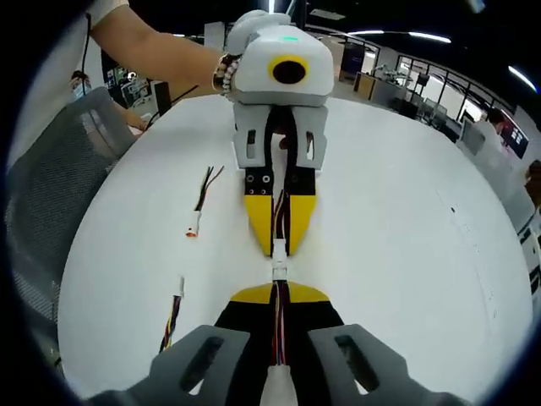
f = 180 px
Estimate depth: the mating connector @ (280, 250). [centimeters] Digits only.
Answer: 13.8
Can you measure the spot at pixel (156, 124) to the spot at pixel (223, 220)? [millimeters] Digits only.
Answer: 349
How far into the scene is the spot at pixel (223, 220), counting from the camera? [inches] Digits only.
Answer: 6.3
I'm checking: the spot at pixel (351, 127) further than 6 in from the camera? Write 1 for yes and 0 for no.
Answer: 1
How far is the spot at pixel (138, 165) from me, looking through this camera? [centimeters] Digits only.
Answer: 21.5
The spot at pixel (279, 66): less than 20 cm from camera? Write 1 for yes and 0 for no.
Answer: 1
